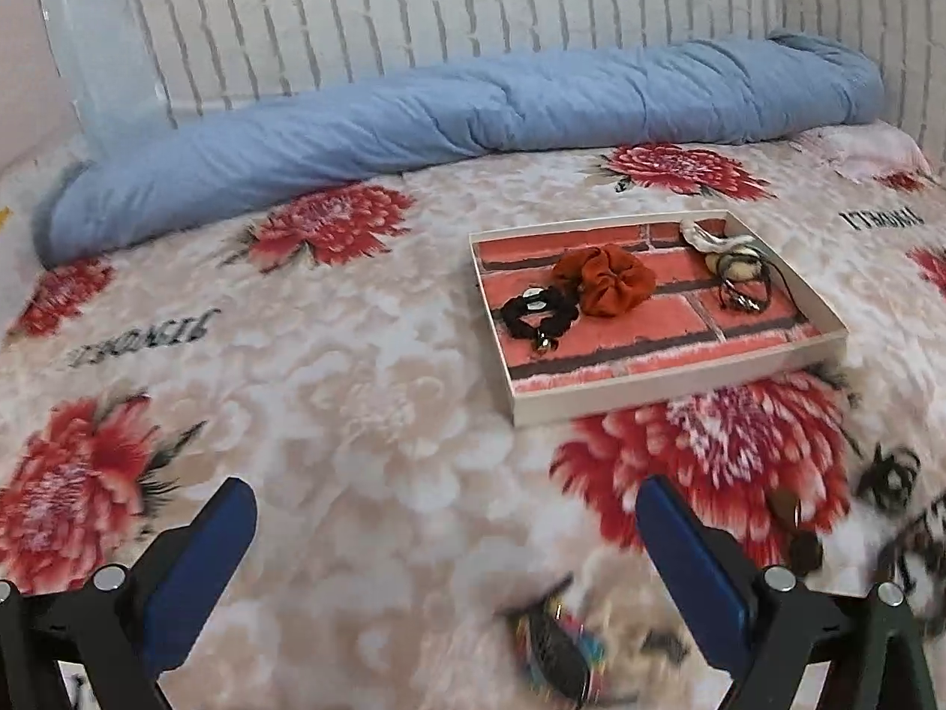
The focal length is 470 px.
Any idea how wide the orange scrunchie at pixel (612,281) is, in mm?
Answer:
70 mm
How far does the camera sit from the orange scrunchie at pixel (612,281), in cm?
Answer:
40.4 cm
